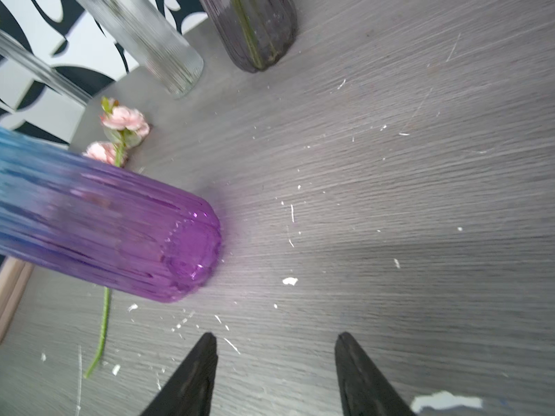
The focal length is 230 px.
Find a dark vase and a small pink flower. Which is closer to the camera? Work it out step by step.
Dark vase: at (256, 25), depth ≈ 25.3 cm
Small pink flower: at (124, 117), depth ≈ 38.7 cm
Compare the depths: 25.3 < 38.7
Closer to the camera: dark vase
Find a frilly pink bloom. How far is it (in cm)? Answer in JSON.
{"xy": [101, 150], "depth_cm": 39.1}
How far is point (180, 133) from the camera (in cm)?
35.7
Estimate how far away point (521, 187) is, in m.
0.135
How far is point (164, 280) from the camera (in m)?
0.196
